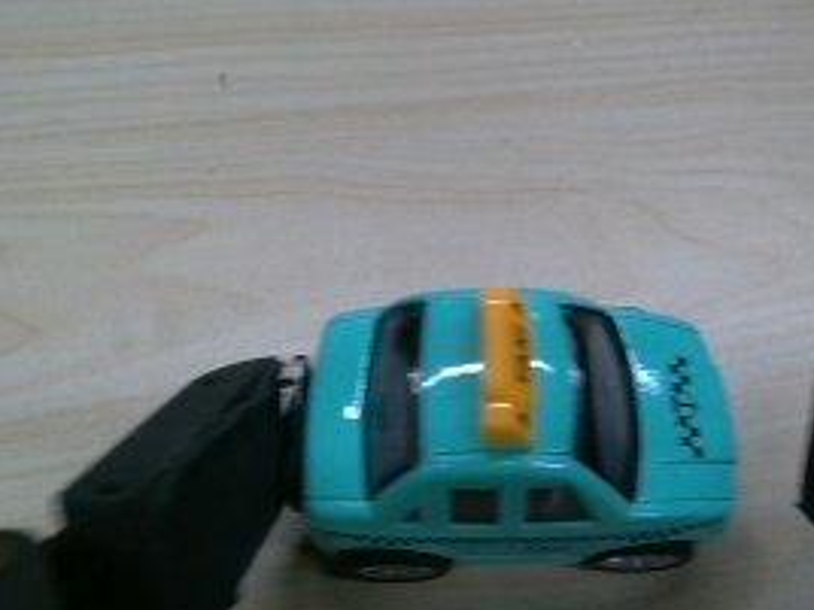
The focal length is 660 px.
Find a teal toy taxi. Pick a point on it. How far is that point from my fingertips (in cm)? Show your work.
Where the fingertips would meet: pixel (552, 398), depth ≈ 11.2 cm
Teal toy taxi: pixel (520, 429), depth ≈ 7.2 cm
Forward = object depth - fingertip depth = 7.2 - 11.2 = -4.0 cm
Right of the fingertips ≈ -0.7 cm
Down from the fingertips ≈ 0.1 cm
Distance = sqrt(forward^2 + right^2 + down^2) = sqrt((-4.0)^2 + (-0.7)^2 + 0.1^2) = 4.1 cm
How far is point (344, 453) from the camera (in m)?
0.078
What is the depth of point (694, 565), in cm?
10.5
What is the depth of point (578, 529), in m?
0.088
